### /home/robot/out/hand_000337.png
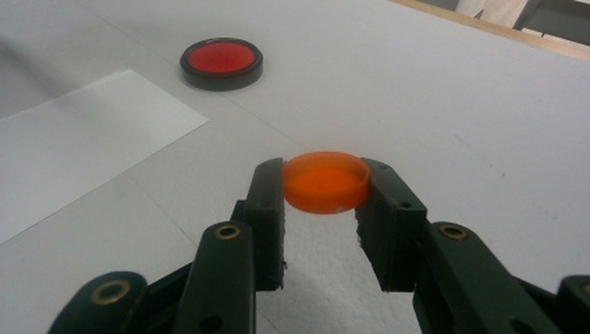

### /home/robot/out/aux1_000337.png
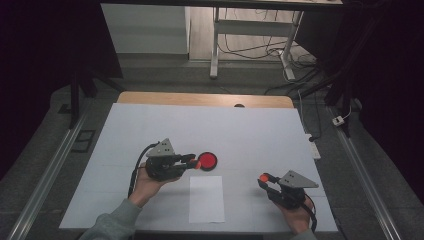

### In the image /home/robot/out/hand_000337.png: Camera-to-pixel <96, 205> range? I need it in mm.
approximately 164 mm

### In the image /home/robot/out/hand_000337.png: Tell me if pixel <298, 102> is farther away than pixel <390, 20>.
no

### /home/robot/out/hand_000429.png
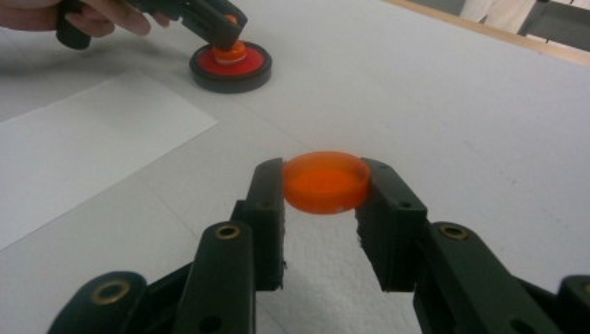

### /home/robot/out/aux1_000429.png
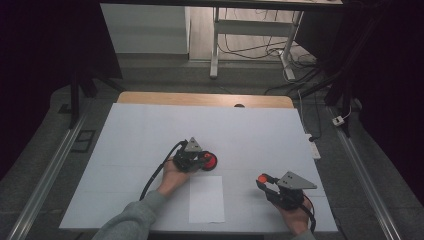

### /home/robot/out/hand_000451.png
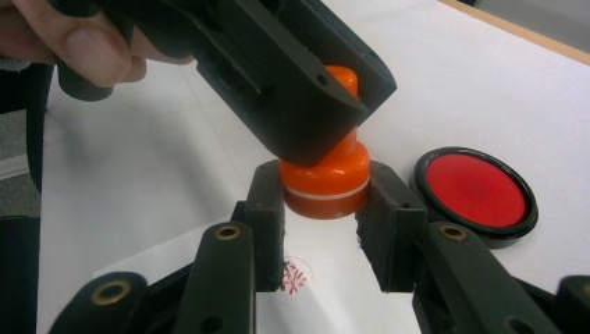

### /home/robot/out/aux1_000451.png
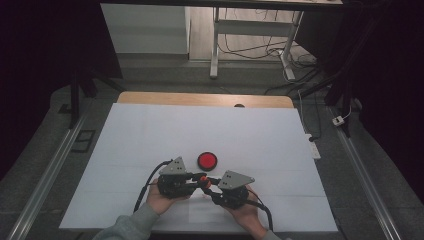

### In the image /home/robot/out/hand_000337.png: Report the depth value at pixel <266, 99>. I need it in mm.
approximately 237 mm

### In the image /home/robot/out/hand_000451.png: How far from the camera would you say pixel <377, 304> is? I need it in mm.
approximately 141 mm

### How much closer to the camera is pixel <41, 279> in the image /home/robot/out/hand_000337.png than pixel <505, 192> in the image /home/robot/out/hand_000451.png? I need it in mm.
40 mm

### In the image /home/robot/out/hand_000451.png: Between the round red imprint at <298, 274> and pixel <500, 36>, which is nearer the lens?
the round red imprint at <298, 274>

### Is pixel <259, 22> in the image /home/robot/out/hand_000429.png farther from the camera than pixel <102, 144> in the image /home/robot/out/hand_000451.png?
yes

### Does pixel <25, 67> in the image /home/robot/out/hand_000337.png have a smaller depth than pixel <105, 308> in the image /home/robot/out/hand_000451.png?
no

